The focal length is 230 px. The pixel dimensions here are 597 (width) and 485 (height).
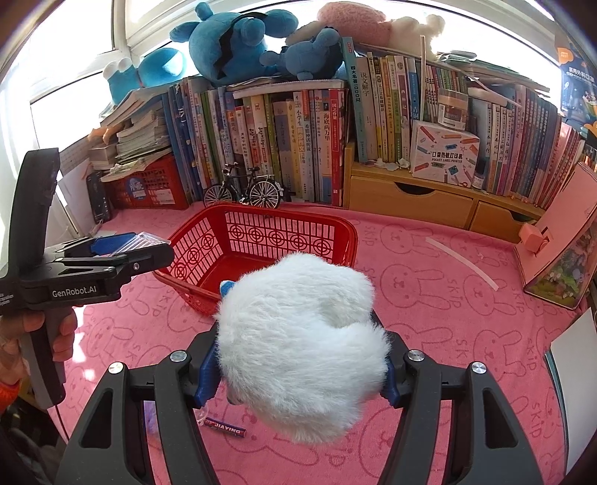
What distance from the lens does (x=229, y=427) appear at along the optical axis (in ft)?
0.537

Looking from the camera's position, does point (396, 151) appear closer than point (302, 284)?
No

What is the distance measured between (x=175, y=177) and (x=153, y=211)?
0.432ft

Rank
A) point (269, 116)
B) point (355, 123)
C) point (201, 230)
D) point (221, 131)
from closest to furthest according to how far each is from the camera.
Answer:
point (201, 230) → point (355, 123) → point (269, 116) → point (221, 131)

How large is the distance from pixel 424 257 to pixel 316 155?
0.264 m

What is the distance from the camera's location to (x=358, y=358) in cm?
7.1

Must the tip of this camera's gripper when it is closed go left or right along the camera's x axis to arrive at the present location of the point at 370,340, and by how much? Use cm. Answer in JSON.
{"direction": "right", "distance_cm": 2.5}

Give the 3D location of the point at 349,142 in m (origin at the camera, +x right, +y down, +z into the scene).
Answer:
(0.091, -0.193, 0.365)

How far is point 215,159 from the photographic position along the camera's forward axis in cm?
45.3

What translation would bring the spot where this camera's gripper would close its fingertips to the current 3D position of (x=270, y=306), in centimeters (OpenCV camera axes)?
(-1.2, -1.6, -4.5)

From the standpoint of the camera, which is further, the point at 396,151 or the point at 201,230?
the point at 396,151

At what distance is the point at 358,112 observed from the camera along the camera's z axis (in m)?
0.331

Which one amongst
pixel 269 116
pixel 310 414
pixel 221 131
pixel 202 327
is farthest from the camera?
pixel 221 131

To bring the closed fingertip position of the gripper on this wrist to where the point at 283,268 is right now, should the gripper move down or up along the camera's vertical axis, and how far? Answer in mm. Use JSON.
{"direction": "up", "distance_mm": 29}

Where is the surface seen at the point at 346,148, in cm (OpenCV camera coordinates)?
(7.9, -17.1, 34.7)

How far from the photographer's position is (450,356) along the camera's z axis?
0.202m

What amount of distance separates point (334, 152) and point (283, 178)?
0.154 m

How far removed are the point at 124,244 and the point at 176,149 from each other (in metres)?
0.306

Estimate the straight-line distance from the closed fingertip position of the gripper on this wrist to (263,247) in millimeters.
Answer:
213

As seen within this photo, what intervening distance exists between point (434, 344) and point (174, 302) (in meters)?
0.347

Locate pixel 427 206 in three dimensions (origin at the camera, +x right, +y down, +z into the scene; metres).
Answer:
(0.227, -0.078, 0.351)

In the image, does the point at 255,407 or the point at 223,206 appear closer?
the point at 255,407

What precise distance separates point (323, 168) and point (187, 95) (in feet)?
1.034

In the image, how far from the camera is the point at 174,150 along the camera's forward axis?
408mm

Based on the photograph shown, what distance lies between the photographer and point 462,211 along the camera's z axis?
0.330 m

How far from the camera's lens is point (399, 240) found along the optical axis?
0.355 m

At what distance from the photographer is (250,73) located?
13.26 inches
